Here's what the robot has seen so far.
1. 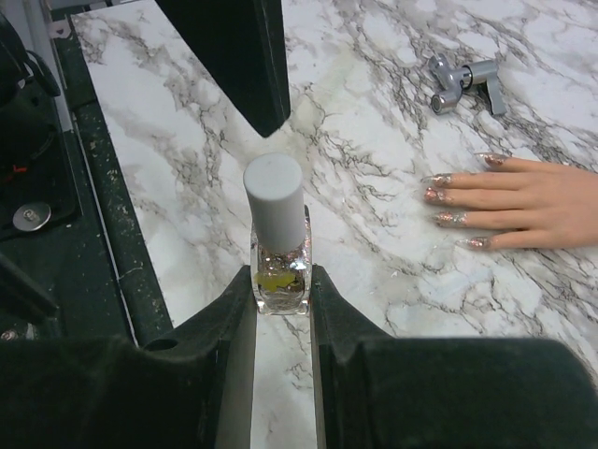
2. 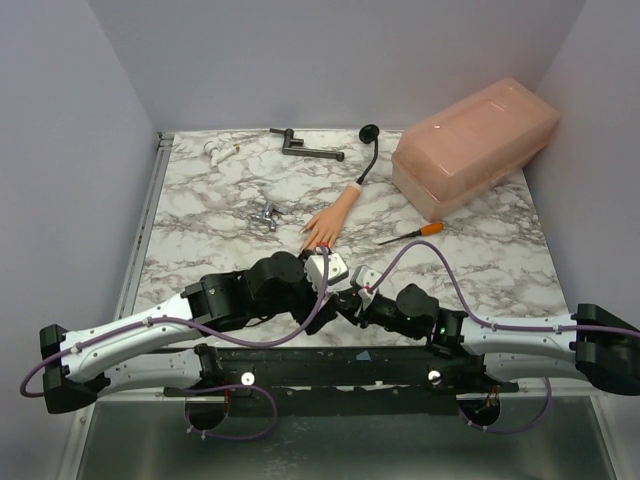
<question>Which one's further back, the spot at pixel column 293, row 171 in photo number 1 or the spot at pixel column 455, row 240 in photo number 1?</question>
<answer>The spot at pixel column 455, row 240 in photo number 1 sits farther back.</answer>
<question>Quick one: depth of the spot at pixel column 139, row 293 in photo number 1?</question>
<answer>29.0cm from the camera.</answer>
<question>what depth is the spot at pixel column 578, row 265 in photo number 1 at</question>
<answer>Roughly 30.9cm.</answer>
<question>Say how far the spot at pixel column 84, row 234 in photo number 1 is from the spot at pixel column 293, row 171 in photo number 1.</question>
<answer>approx 28.2cm</answer>
